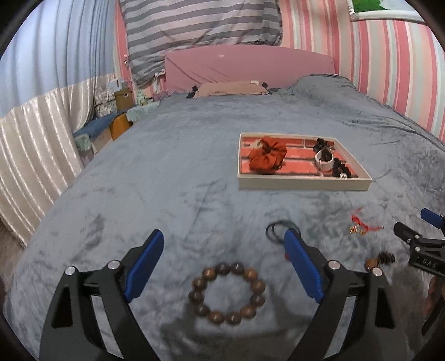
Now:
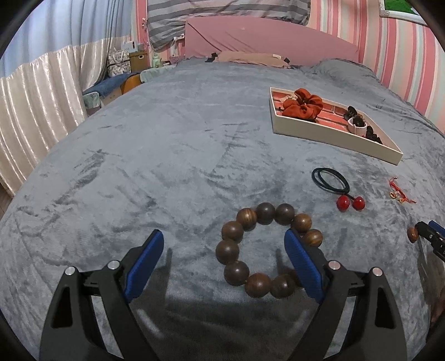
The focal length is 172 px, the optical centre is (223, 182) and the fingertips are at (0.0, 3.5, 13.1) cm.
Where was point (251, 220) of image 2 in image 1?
[211, 276]
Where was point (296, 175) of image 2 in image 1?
[251, 233]
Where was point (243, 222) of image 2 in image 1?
[205, 277]
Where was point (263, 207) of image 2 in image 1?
[220, 267]
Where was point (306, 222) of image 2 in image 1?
[251, 275]
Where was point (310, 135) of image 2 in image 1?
[272, 186]
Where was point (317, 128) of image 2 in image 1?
[276, 181]
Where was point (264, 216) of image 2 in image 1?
[221, 272]
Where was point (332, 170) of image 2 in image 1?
[287, 222]
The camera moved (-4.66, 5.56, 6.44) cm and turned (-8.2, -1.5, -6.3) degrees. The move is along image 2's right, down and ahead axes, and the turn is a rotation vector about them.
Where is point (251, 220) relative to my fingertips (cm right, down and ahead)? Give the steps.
Same point in image 1: (211, 276)
Lens distortion: too large to triangulate
Estimated depth ≈ 14.8 cm
Right of the camera ≈ 2.5 cm
Down from the camera ≈ 3.4 cm
From the fingertips = (right, down, depth) - fingertips = (2.5, 3.4, 14.8) - (0.0, 3.5, 13.1) = (2.5, -0.1, 1.7) cm
Between the fingers? no
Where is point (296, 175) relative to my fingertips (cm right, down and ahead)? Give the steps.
Same point in image 1: (251, 233)
Lens distortion: small
With the camera's turn undone = (251, 233) rotated by (8.2, 1.5, 6.3) degrees = (250, 210)
Parallax in x = 250 - 296 = -46 px
Pixels from centre = 250 - 223 = 27 px
Depth = (focal length * move right - pixels from centre * move ahead) / parallax = (172 * (-4.66) - 27 * 6.44) / (-46) = (-801.52 - 173.88) / (-46) = -975.4 / (-46) = 21.2 cm
Right of the camera ≈ 9.6 cm
Down from the camera ≈ -0.9 cm
From the fingertips = (right, down, depth) - fingertips = (9.6, -0.9, 21.2) - (0.0, 3.5, 13.1) = (9.6, -4.4, 8.1) cm
Between the fingers? no
